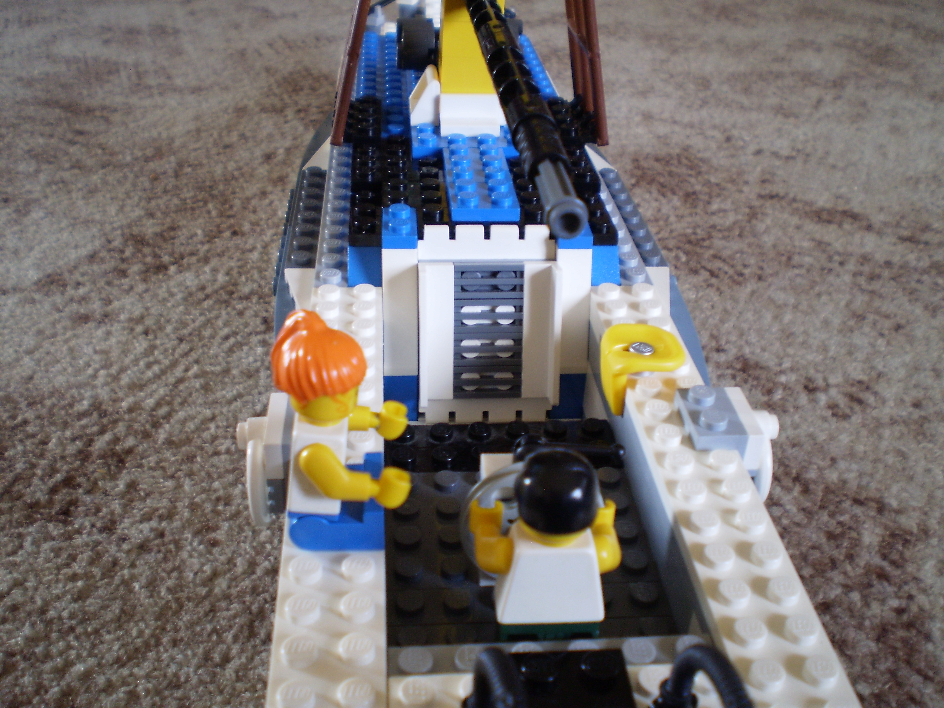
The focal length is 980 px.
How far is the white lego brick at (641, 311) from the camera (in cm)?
21.7
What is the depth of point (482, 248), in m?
0.222
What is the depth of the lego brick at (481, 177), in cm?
24.8
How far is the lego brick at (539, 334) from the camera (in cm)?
22.7
